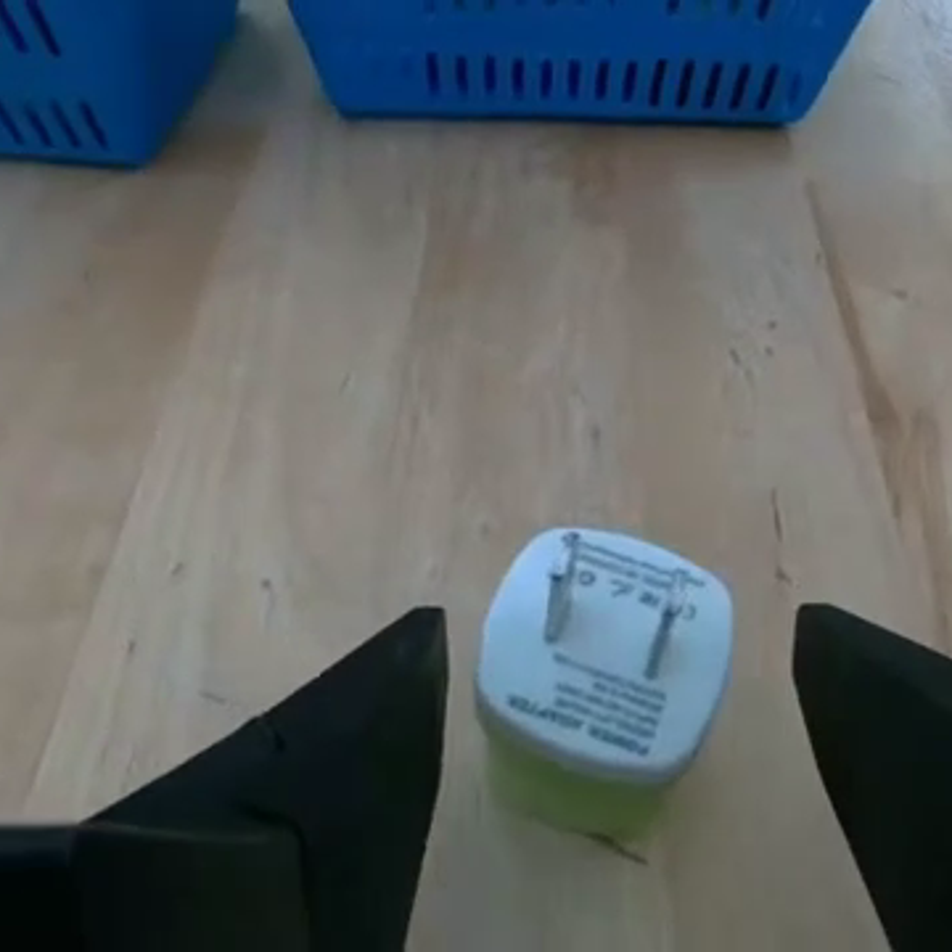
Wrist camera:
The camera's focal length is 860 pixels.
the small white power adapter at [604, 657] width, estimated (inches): 1
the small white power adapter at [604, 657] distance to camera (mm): 102
